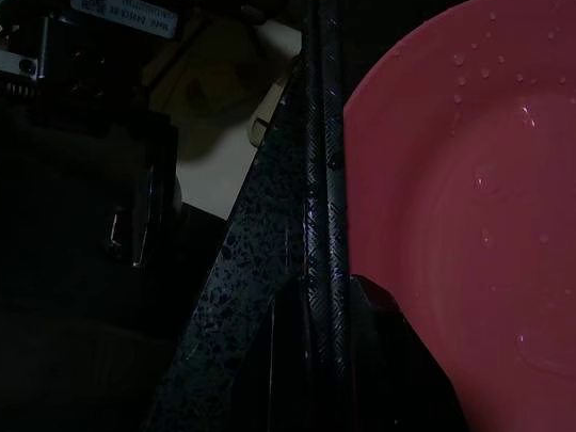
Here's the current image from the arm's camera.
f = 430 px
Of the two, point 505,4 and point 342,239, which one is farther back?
point 505,4
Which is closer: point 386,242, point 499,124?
point 386,242
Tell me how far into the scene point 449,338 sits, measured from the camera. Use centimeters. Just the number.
12.2
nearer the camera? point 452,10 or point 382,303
point 382,303
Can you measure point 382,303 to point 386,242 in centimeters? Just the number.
3.3
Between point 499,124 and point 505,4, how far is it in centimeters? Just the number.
3.8
